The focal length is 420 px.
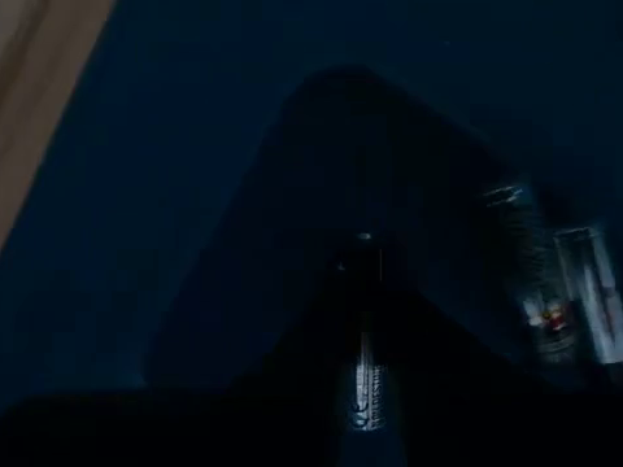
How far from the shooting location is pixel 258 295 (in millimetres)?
112

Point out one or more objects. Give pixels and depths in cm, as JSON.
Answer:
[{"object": "thin battery", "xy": [362, 376], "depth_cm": 10.3}]

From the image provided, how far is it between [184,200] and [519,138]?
8.6 cm

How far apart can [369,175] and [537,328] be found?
0.191 ft

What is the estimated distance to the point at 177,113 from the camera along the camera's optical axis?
105 mm

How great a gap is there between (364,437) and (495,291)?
0.165ft

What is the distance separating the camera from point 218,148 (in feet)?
0.349

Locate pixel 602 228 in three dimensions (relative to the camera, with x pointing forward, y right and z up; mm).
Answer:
(104, 75, 1)

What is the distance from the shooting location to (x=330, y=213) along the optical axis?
10.8cm

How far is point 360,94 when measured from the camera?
101 mm

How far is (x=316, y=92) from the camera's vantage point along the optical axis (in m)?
0.102

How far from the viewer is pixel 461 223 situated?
0.107 m

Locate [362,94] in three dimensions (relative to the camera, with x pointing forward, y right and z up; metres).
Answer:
(0.101, 0.012, 0.034)

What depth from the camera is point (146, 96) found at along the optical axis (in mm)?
104

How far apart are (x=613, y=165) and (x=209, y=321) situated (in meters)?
0.113
